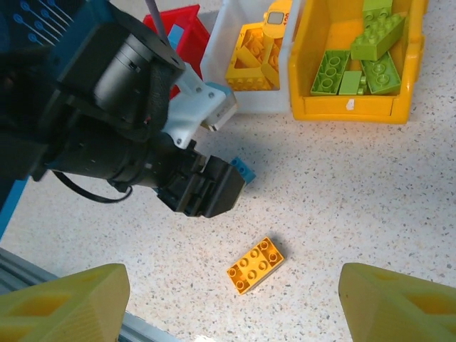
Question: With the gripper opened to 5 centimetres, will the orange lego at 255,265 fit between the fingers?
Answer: yes

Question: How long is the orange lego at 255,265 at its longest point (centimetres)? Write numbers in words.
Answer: six centimetres

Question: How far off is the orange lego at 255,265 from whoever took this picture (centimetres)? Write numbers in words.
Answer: thirty-one centimetres

